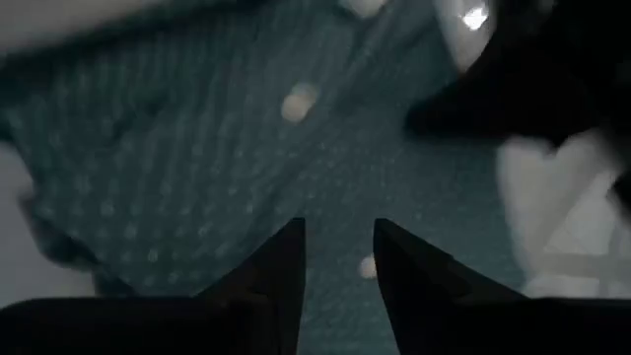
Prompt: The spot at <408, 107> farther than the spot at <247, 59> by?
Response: 1.8 in

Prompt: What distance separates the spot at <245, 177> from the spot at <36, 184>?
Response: 4.0 in

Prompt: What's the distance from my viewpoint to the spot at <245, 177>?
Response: 7.7 in

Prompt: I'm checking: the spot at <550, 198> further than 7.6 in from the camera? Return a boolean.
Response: true

